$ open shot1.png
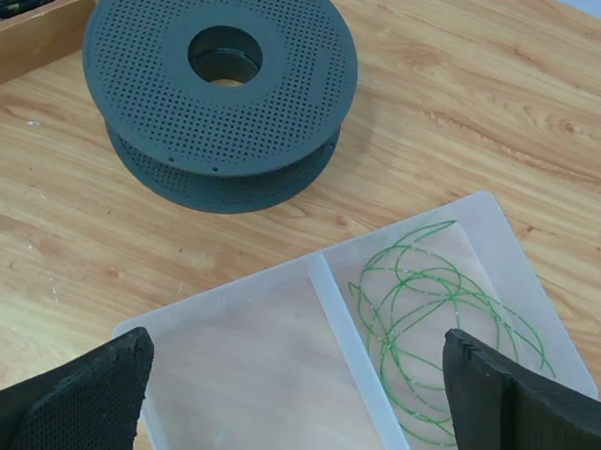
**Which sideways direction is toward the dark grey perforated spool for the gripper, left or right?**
left

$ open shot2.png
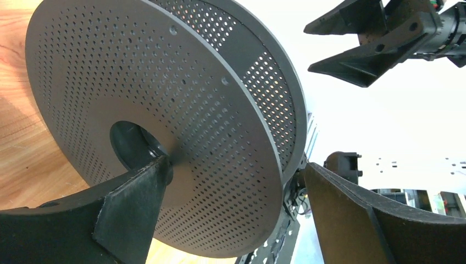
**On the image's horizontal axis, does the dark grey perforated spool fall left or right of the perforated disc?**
right

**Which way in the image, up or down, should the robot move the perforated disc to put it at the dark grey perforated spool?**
up

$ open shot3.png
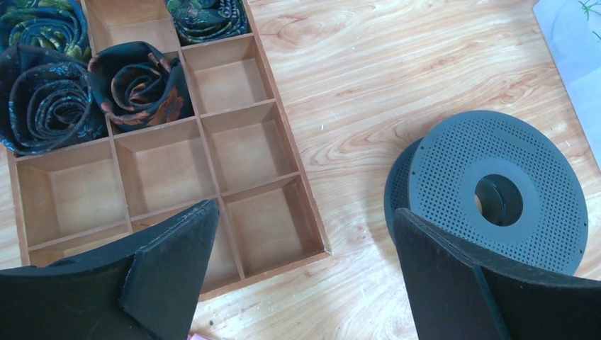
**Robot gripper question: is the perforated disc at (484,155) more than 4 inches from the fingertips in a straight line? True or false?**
true

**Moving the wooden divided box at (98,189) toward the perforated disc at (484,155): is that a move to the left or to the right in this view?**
right

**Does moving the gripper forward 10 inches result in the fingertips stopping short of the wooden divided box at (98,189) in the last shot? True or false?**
false

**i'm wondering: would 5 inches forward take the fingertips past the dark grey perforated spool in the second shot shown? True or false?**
true

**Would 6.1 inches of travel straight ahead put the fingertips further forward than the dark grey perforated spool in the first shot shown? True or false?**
false

